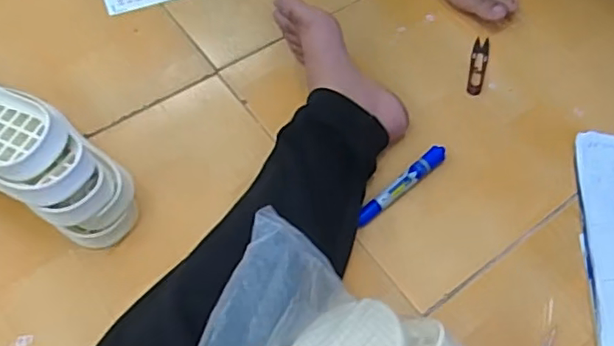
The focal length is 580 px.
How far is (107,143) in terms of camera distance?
0.700 m

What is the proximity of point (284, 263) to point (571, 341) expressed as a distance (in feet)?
0.974

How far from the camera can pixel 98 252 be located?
0.629m

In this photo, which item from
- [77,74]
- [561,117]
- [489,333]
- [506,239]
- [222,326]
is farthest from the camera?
[77,74]

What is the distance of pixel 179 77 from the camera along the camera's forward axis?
0.756 metres

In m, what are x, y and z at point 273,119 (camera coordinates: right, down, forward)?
(-0.035, -0.064, 0.706)

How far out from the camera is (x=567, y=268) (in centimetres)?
56.9

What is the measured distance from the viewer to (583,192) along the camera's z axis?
1.998 feet

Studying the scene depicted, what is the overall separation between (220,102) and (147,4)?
0.201 metres

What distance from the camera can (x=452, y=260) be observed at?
1.946ft

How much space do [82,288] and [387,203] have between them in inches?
12.48

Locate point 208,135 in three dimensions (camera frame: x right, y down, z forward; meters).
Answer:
(-0.111, -0.043, 0.707)

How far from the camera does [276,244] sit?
1.572 feet

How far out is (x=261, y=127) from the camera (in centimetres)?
70.1

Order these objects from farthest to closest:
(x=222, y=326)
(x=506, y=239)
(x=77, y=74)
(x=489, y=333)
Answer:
(x=77, y=74)
(x=506, y=239)
(x=489, y=333)
(x=222, y=326)

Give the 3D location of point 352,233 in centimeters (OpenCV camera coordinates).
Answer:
(5.0, 6.3, 59.4)

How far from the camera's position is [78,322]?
0.595m

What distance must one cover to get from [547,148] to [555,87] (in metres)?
0.097

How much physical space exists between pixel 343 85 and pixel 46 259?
354mm

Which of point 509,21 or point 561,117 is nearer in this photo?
point 561,117

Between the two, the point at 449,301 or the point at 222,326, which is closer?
the point at 222,326

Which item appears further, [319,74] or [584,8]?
[584,8]

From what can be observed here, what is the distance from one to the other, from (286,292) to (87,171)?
0.256 metres
